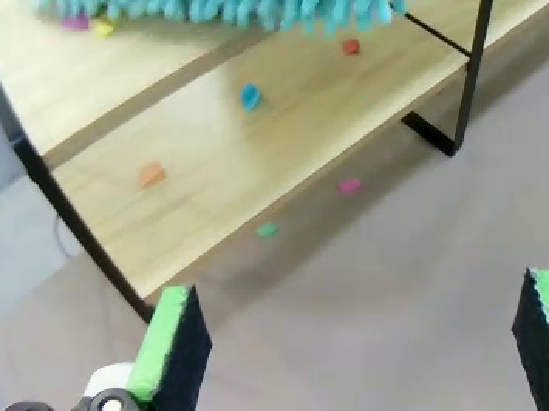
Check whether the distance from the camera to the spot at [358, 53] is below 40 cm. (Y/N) N
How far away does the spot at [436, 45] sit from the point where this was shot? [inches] 21.8
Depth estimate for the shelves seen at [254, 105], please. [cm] 53.3
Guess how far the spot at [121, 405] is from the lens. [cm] 10.0
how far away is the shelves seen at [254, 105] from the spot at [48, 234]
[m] 1.296
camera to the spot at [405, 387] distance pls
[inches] 20.7
